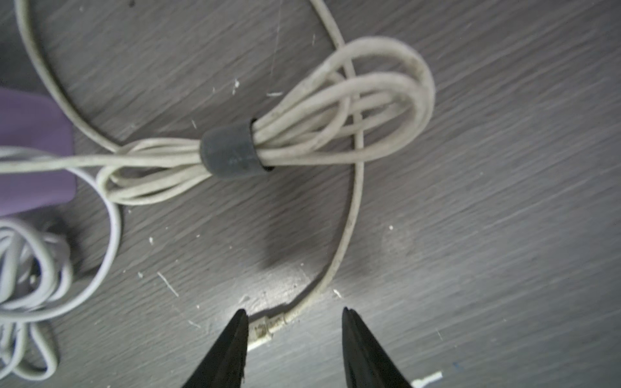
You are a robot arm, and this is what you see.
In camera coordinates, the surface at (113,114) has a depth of 10 cm.
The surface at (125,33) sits 10 cm from the camera.
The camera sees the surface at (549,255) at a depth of 10 cm.
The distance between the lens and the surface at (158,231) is 11 cm.
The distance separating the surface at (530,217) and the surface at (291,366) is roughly 14 cm.
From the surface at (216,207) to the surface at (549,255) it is 16 cm.
